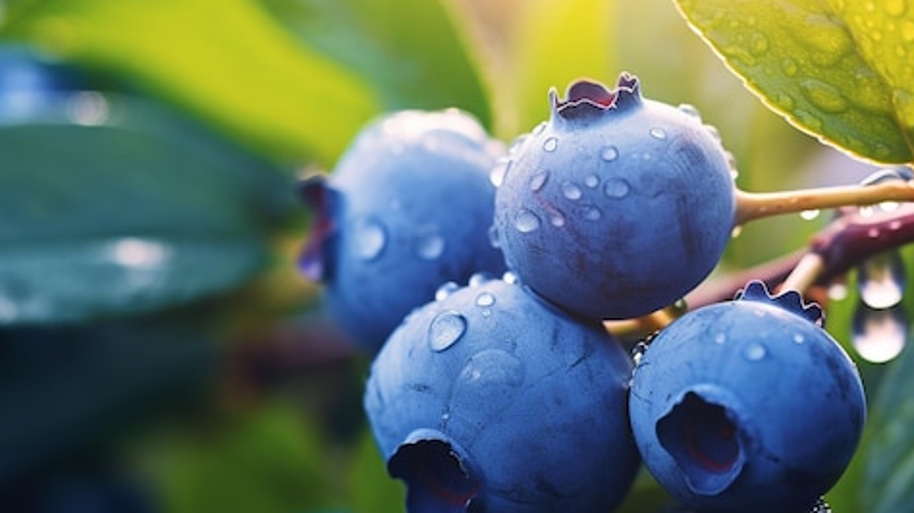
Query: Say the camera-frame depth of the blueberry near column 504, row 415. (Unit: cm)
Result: The camera is 9.9 cm from the blueberry near column 504, row 415.
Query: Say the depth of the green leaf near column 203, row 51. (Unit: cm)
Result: Estimated at 15.8 cm.
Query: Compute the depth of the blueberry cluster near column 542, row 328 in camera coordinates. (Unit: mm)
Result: The camera is 101 mm from the blueberry cluster near column 542, row 328.
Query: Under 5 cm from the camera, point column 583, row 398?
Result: no
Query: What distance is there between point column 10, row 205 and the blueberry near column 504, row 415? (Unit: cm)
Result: Looks like 5.8 cm.
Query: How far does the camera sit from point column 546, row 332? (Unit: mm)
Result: The camera is 100 mm from point column 546, row 332.
